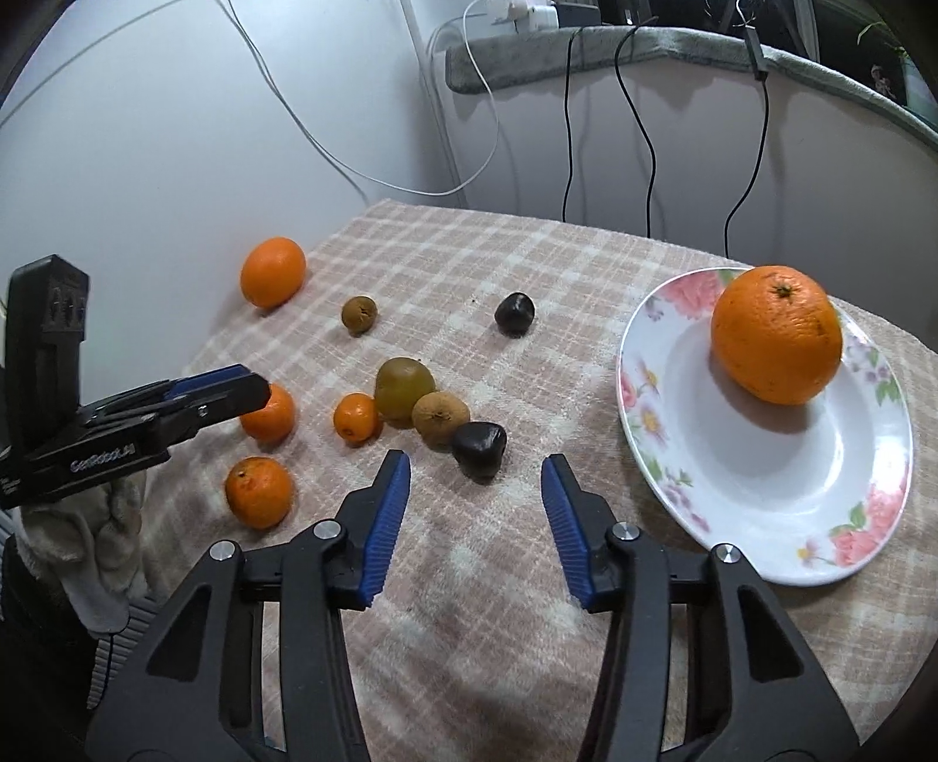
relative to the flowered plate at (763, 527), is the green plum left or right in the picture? left
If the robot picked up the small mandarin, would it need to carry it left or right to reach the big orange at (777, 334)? right
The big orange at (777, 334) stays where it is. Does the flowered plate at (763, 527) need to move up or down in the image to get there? up
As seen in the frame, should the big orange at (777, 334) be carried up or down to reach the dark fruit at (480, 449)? down
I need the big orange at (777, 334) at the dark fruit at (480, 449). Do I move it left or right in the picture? left
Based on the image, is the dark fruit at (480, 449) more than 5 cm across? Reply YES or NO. NO
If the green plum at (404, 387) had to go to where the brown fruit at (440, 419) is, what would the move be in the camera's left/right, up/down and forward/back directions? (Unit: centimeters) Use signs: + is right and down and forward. 2.0, 1.4, -1.4
